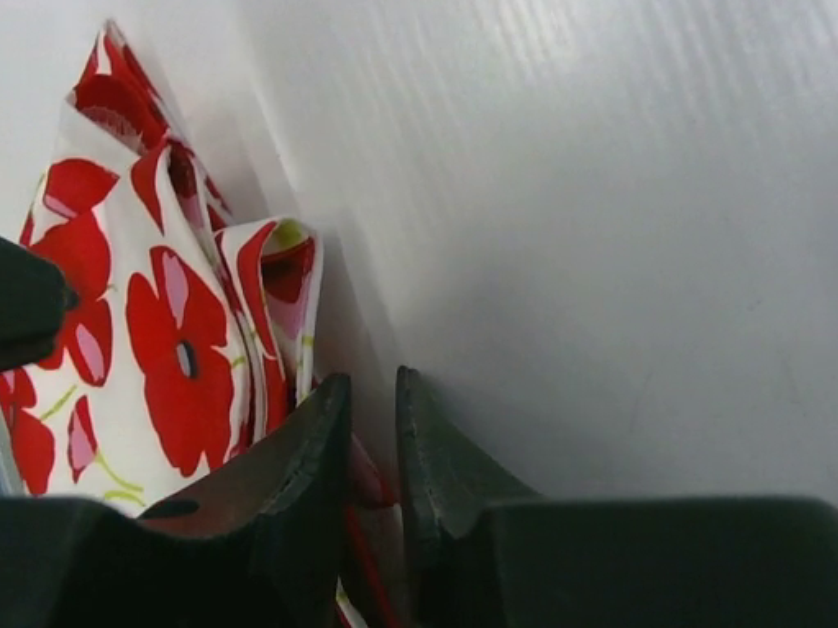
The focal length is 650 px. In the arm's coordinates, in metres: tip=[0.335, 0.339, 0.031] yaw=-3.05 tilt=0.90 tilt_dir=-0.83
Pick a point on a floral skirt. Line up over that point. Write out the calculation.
Floral skirt: at (173, 330)
Going straight down, the gripper lands at: (375, 384)
Offset right in the image ≈ -0.059 m
Offset up in the image ≈ 0.007 m
Image right, in the arm's axes = (cos(yaw), sin(yaw)) = (cos(-3.05), sin(-3.05)) = (-0.996, -0.091)
Image up, in the arm's axes = (-sin(yaw), cos(yaw)) = (0.091, -0.996)
Move = offset right × image right + offset up × image up = -0.059 × (-0.996, -0.091) + 0.007 × (0.091, -0.996) = (0.059, -0.002) m
Target = tip + move = (0.335, 0.339) + (0.059, -0.002) = (0.394, 0.337) m
Distance to move = √(0.059² + (-0.002)²) = 0.059 m
Lined up before moving (within 0.02 m)? 0.059 ≥ 0.02, so no
